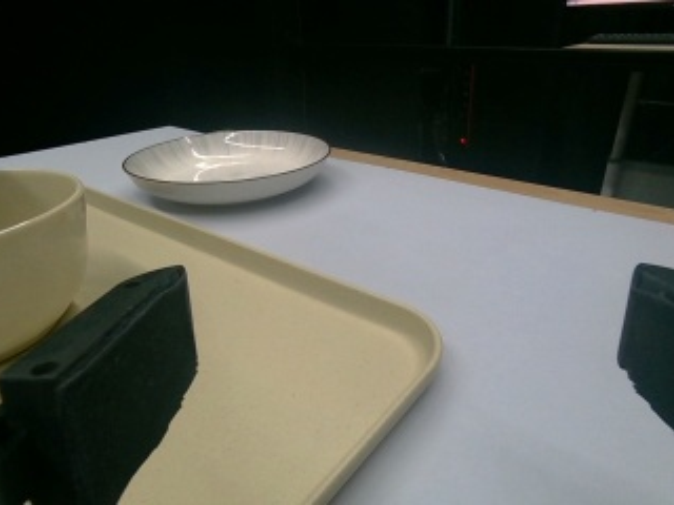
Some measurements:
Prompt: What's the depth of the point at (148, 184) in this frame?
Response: About 14.2 in

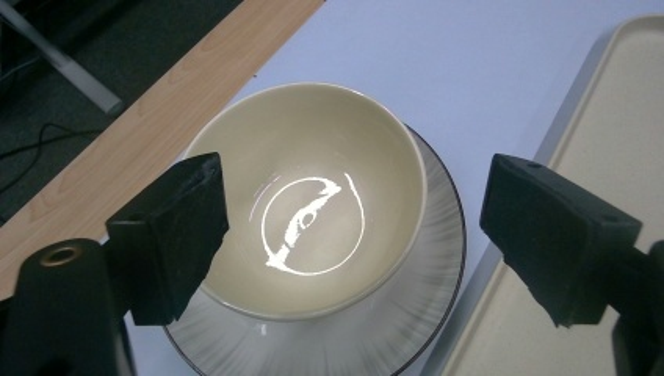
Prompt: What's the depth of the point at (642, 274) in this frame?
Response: About 2.4 in

